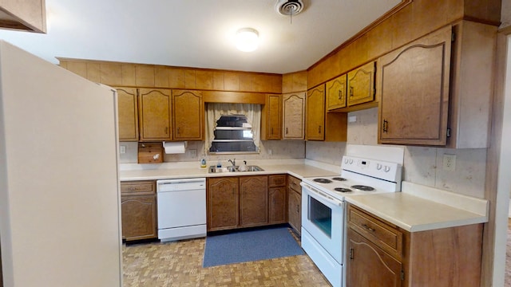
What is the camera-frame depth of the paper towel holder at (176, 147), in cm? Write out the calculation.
Edge pixels: (162, 146), (186, 146)
Actual size parallel to the image plane ~ 35.8 cm
Size in the image = 186 - 162 = 24 px
Focal length ~ 210 px
Depth = focal length * actual size / size in the image = 210 * 35.8 / 24 = 313.2 cm
